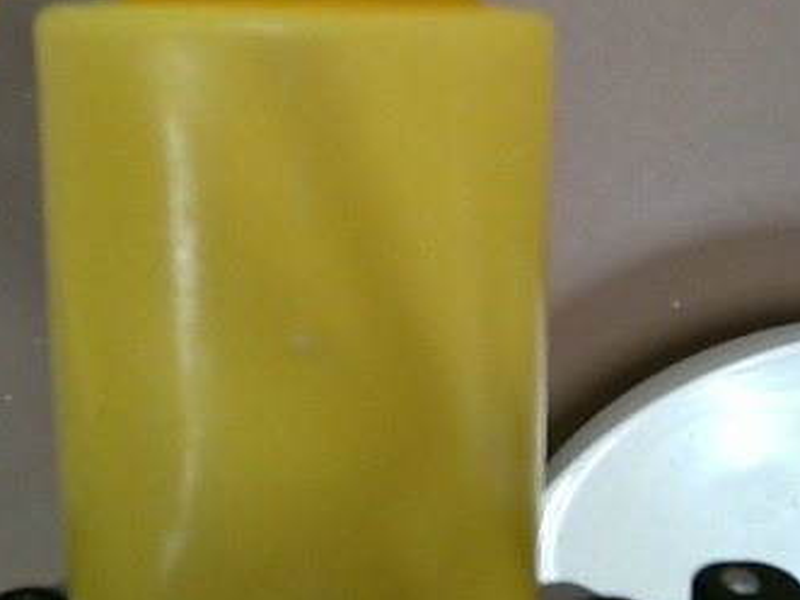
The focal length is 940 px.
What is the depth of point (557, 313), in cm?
26.5
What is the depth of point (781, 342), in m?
0.25
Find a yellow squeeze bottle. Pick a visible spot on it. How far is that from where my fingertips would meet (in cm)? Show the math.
Where the fingertips would meet: pixel (343, 526), depth: about 16.4 cm
Yellow squeeze bottle: pixel (296, 330), depth: about 7.6 cm
Forward = object depth - fingertip depth = 7.6 - 16.4 = -8.8 cm
Right of the fingertips: about 0.2 cm
Down from the fingertips: about -4.8 cm
Straight-line distance = sqrt(forward^2 + right^2 + down^2) = sqrt((-8.8)^2 + 0.2^2 + (-4.8)^2) = 10.0 cm
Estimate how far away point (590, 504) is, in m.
0.29
